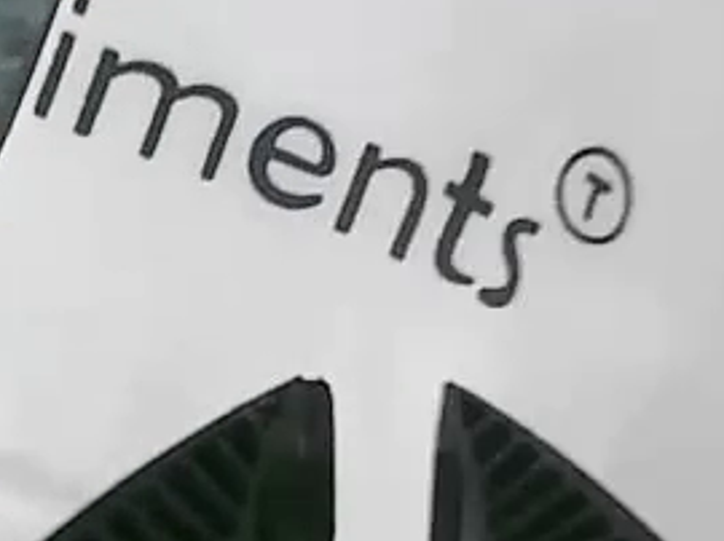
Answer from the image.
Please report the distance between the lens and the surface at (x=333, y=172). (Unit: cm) 23.5 cm.
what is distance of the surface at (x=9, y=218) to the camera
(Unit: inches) 9.4 in.
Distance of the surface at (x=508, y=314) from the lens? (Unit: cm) 24.3 cm.
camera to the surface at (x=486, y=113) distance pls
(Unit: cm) 23.2 cm.
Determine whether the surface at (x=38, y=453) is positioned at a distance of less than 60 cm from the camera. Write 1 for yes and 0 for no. 1
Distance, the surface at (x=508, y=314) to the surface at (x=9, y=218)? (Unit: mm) 100 mm.
